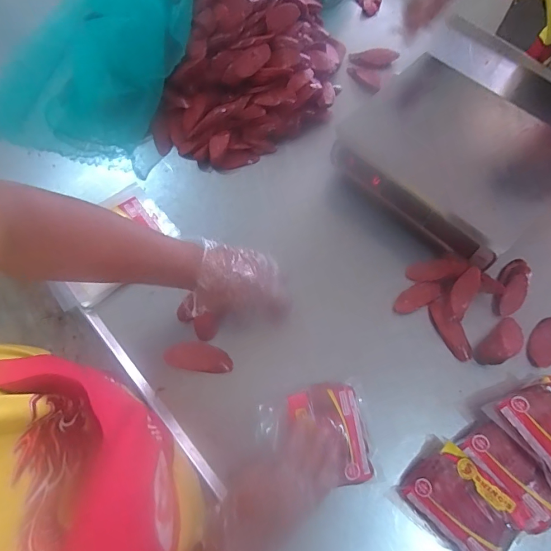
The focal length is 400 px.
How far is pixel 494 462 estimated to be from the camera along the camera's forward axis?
0.544 metres

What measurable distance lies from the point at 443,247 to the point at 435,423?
0.938 feet

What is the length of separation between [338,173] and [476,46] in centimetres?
52.5

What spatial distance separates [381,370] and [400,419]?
0.078 metres

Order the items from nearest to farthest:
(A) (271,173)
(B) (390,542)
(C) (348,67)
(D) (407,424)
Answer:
(B) (390,542)
(D) (407,424)
(A) (271,173)
(C) (348,67)

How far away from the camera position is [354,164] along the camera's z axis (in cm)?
75.1

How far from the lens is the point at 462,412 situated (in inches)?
23.88

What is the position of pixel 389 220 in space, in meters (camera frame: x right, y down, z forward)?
(0.207, -0.100, 0.723)

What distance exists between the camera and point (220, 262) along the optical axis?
56.9cm

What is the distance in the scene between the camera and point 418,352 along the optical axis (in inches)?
25.40

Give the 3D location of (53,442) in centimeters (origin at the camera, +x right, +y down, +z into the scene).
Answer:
(-16.7, 12.6, 29.9)

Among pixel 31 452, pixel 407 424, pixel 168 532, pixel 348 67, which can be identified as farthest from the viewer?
pixel 348 67

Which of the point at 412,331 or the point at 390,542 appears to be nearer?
the point at 390,542

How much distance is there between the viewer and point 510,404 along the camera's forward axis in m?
0.550

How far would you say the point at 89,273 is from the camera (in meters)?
0.449

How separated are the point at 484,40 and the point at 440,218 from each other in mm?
581

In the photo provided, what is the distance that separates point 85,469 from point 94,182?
647 millimetres

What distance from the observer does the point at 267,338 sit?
2.302 ft

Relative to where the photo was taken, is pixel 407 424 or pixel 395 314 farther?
pixel 395 314

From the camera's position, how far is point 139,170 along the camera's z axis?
804mm

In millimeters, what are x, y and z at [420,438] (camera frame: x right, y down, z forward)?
(215, 242, 588)

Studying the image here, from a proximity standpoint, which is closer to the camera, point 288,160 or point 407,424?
point 407,424

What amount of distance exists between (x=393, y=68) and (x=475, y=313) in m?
0.584
